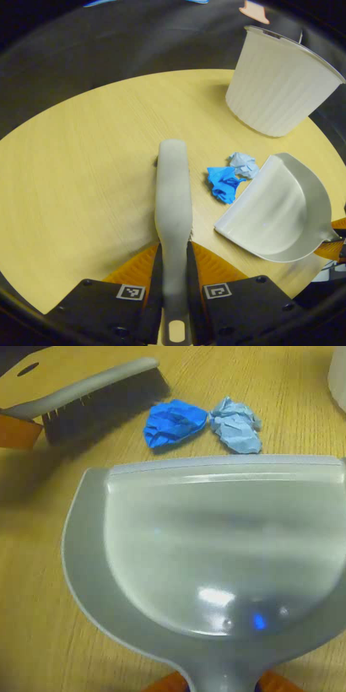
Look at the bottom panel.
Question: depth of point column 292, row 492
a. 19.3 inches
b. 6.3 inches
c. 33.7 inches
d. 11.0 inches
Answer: b. 6.3 inches

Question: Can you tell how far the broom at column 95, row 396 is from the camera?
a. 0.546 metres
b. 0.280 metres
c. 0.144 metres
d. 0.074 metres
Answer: b. 0.280 metres

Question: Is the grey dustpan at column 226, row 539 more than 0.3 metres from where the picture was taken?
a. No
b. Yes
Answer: a. No

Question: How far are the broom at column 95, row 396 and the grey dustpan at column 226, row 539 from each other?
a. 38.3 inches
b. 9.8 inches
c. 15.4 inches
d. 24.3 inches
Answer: b. 9.8 inches

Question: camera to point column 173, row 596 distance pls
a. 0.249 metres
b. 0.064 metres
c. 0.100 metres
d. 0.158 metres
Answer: d. 0.158 metres

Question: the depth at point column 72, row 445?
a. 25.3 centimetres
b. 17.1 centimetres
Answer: a. 25.3 centimetres

